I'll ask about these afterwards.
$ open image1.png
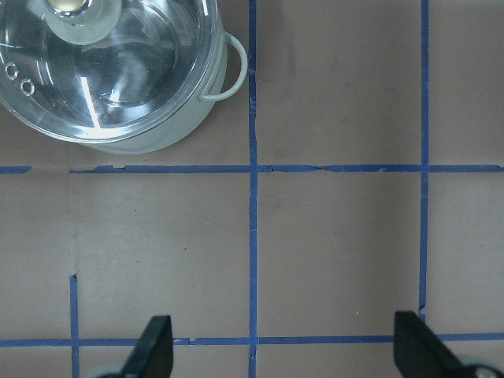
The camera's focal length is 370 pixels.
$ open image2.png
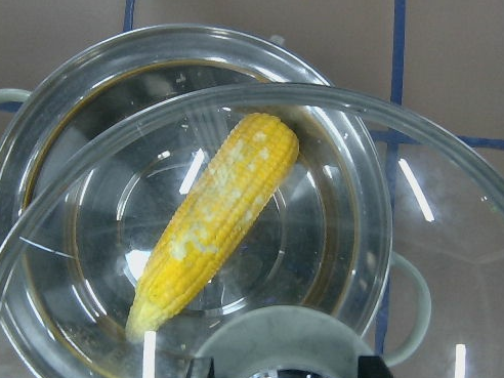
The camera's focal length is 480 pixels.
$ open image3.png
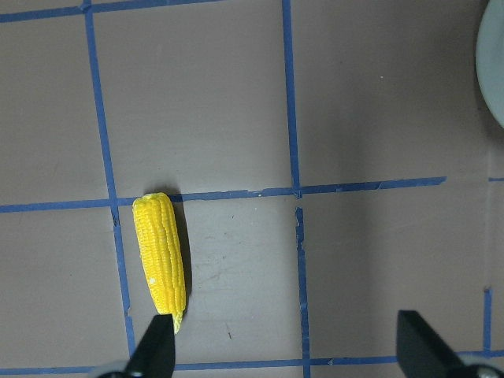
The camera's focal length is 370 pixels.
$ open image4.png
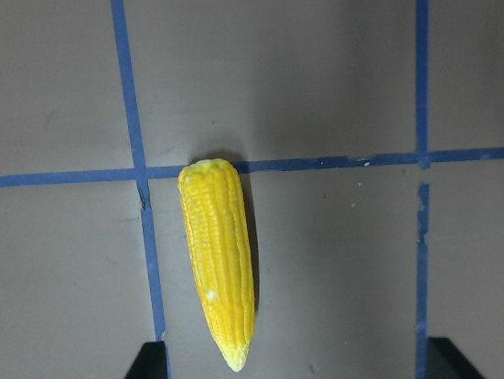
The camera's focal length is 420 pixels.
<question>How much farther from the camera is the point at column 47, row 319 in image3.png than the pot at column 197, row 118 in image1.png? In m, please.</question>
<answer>0.079 metres</answer>
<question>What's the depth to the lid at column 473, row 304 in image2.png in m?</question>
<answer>about 0.410 metres</answer>
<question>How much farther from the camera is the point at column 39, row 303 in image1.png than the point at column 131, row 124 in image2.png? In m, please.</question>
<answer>0.301 metres</answer>
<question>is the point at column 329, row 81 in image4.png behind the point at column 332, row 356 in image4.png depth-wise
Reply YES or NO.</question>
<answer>NO</answer>
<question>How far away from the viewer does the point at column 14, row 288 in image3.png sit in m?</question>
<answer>about 0.513 metres</answer>
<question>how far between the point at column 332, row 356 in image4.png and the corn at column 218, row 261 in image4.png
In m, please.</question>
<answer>about 0.159 metres</answer>
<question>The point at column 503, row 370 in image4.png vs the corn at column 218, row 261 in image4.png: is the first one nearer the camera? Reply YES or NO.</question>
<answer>NO</answer>
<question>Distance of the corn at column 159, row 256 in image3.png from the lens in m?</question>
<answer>about 0.449 metres</answer>
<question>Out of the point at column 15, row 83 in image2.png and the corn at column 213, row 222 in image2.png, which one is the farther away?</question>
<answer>the point at column 15, row 83 in image2.png</answer>
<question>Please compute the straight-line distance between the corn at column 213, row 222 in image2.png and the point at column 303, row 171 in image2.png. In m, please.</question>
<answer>about 0.081 metres</answer>
